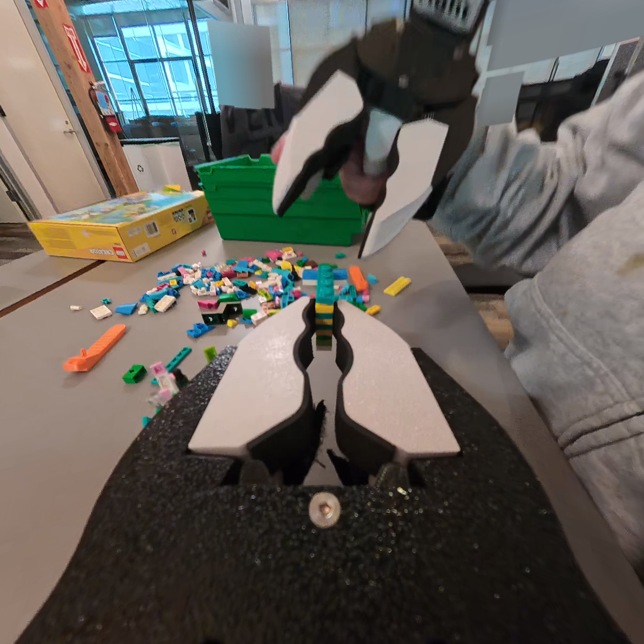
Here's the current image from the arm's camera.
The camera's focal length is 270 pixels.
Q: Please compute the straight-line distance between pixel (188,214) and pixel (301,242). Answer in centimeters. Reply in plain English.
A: Straight-line distance, pixel (188,214) to pixel (301,242): 26.4 cm.
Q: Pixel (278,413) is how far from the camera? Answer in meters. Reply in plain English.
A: In camera coordinates, pixel (278,413) has a depth of 0.072 m.
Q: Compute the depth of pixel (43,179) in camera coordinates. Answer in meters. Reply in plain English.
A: From where the picture was taken, pixel (43,179) is about 3.419 m away.
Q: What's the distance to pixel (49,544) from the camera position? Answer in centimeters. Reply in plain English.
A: Along the camera's viewing axis, pixel (49,544) is 14.9 cm out.
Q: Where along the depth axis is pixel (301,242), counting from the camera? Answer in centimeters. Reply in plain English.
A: Looking through the camera, pixel (301,242) is about 51.4 cm away.
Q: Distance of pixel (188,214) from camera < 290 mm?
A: No.
